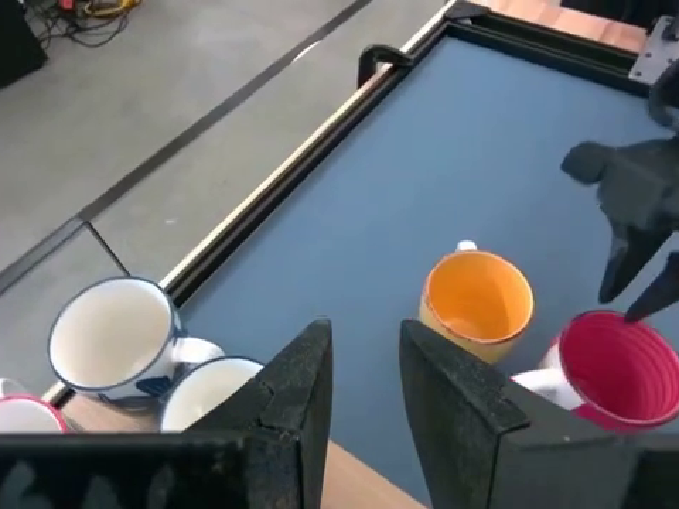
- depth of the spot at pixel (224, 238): 0.519 m
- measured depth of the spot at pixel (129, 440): 0.035 m
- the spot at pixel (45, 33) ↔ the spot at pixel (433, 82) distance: 2.674 m
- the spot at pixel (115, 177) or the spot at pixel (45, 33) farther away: the spot at pixel (45, 33)
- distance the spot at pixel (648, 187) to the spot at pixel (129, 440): 0.335 m
